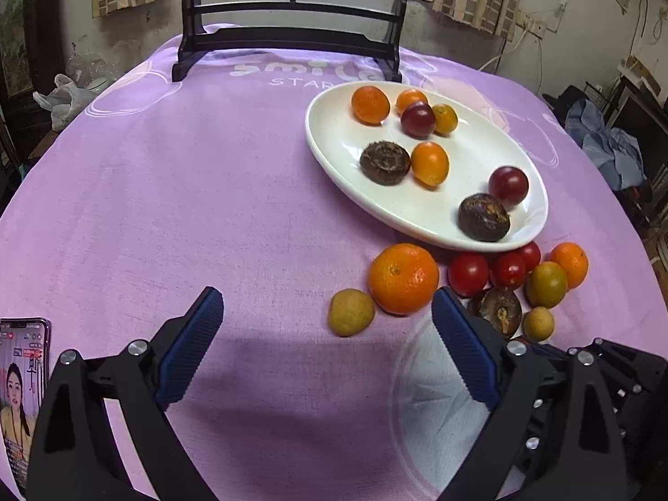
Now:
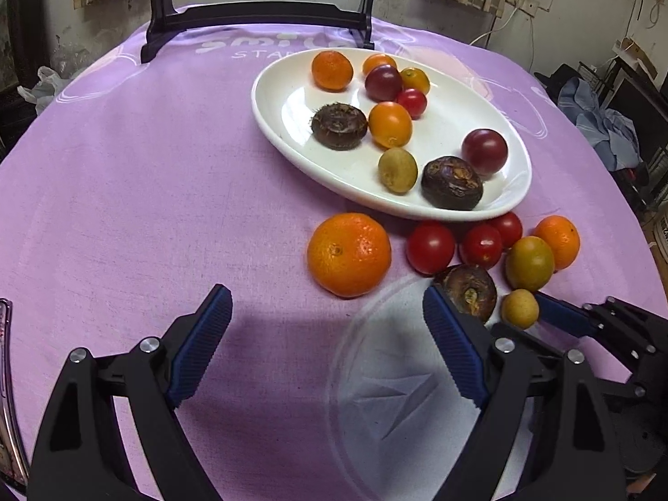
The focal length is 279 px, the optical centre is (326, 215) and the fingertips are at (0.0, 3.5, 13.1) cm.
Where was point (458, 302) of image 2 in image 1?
[492, 319]
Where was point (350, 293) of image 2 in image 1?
[405, 313]
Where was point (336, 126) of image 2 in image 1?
[385, 163]
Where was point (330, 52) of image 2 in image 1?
[369, 87]
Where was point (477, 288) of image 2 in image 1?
[506, 306]
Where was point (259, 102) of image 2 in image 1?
[314, 136]
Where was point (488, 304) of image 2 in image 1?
[515, 320]
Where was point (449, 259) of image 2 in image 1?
[484, 283]
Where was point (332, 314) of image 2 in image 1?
[391, 332]
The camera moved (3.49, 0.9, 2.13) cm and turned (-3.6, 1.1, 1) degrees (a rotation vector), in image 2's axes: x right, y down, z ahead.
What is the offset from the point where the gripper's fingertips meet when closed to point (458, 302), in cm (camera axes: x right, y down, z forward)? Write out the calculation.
Match in image 1: (492, 319)
Lens distortion: too large to triangulate
Estimated depth ~ 13.2 cm
Right of the camera ~ 7.1 cm
Down from the camera ~ 4.7 cm
From the fingertips = (right, down, depth) - fingertips = (7.1, 4.7, 13.2) - (0.0, 3.5, 13.1) = (7.1, 1.2, 0.1) cm
Is that point where the fingertips would close? no
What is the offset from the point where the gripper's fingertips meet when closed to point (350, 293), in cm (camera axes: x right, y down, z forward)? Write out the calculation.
Match in image 1: (405, 313)
Lens distortion: too large to triangulate
Estimated depth ~ 13.5 cm
Right of the camera = (x - centre x) * depth / focal length = (350 - 326) * 13.5 / 279 = 1.2 cm
Down from the camera = (y - centre y) * depth / focal length = (293 - 215) * 13.5 / 279 = 3.8 cm
From the fingertips = (right, down, depth) - fingertips = (1.2, 3.8, 13.5) - (0.0, 3.5, 13.1) = (1.2, 0.3, 0.4) cm
Is that point where the fingertips would close? yes
